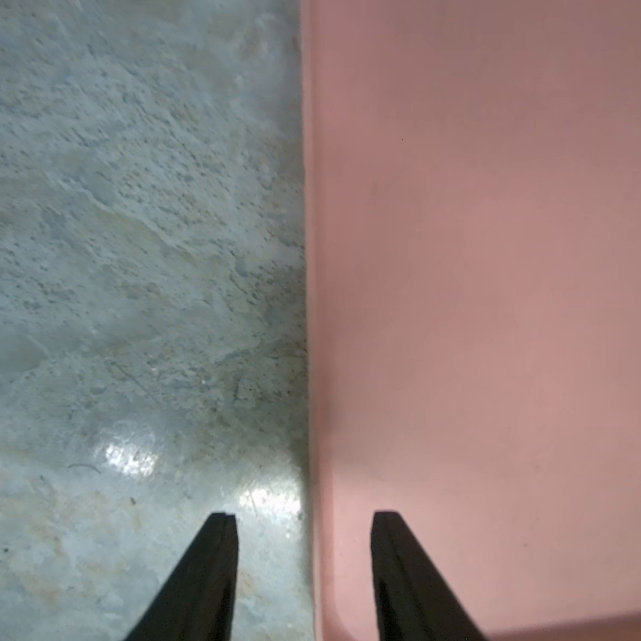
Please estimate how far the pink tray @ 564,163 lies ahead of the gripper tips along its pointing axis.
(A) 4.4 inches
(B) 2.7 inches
B
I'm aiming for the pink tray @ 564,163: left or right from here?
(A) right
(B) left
A
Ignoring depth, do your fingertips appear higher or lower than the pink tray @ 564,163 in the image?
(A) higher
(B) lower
B
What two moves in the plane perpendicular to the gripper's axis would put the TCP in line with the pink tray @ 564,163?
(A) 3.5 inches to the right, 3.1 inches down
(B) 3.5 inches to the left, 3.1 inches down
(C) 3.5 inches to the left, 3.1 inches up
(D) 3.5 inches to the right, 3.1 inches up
D
